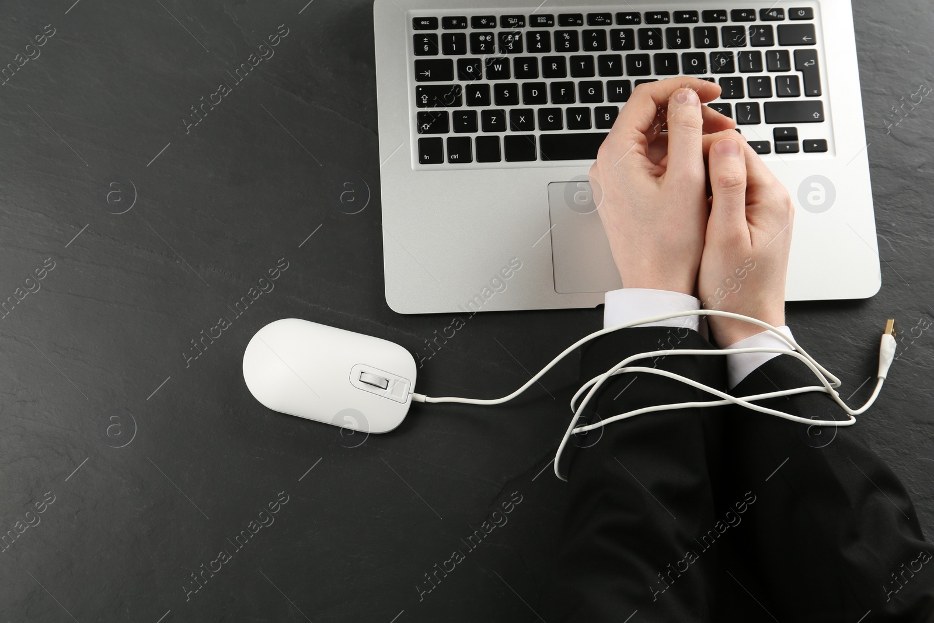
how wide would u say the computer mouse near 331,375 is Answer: 2.4 inches
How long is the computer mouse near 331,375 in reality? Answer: 4.4 inches
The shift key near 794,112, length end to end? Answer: 1.6 inches
